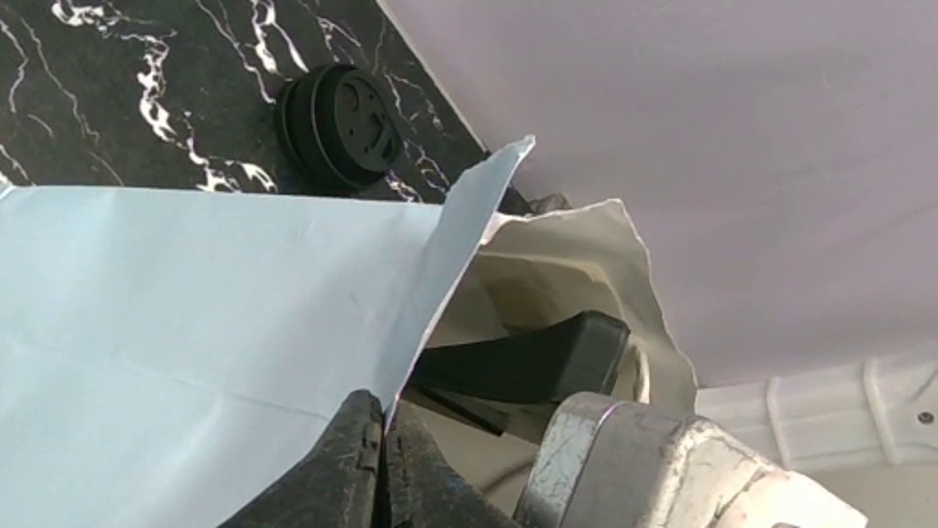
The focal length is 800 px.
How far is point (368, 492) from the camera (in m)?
0.096
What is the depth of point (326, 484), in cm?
9.6
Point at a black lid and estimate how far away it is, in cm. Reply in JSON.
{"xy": [341, 135], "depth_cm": 52.0}
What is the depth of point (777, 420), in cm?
43.4
